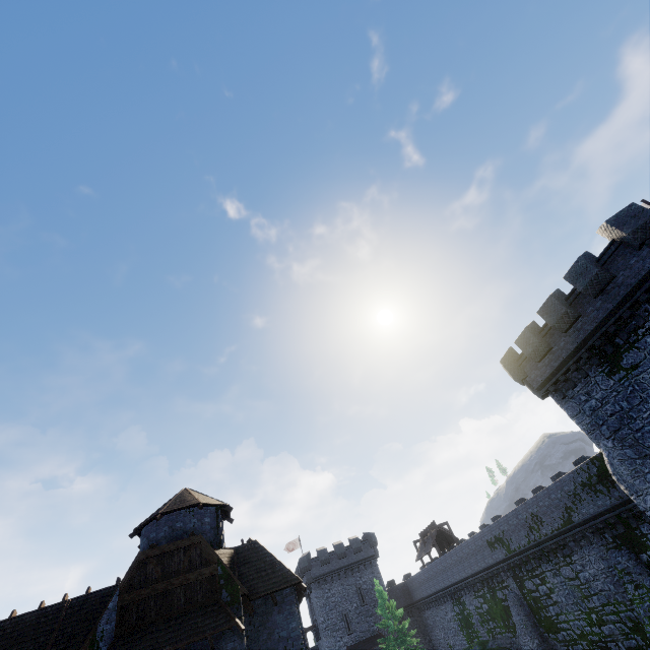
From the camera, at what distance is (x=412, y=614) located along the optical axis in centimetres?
4581

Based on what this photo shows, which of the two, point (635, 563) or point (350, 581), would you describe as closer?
point (635, 563)

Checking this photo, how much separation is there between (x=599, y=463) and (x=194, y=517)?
2592cm

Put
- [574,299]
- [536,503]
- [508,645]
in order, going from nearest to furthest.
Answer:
[574,299] < [536,503] < [508,645]

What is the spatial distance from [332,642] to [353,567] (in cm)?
840

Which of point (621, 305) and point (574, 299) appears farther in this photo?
point (574, 299)

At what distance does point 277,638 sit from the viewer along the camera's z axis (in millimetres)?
17172

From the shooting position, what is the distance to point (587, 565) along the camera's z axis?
22328 millimetres

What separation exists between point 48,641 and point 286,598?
11.9 metres

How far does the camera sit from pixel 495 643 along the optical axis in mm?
31969

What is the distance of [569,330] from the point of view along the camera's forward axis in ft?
59.4

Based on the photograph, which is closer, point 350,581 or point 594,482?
point 594,482

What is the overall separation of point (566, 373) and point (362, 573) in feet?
143

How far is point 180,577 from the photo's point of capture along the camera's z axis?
52.9 feet

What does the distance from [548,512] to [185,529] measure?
25.7m

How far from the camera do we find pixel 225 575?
16.4m

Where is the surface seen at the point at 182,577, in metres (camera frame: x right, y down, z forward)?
(-7.08, 12.52, 16.12)

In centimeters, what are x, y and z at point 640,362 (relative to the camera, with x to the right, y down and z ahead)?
(1512, 178, 1559)

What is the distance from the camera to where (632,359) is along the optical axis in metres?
15.9

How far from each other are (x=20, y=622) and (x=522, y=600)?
35876mm

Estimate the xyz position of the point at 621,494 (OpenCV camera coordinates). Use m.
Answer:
(17.66, 10.09, 19.39)

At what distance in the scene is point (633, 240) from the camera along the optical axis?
47.7 feet

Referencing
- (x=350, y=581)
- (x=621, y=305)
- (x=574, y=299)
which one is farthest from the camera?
(x=350, y=581)
